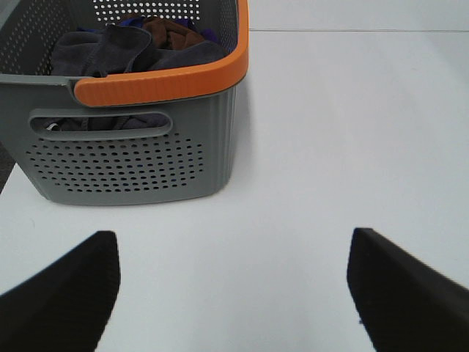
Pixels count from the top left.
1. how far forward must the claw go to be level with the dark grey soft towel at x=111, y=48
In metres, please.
Approximately 0.377 metres
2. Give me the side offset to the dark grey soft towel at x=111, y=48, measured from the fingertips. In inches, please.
Left: 5.8 inches
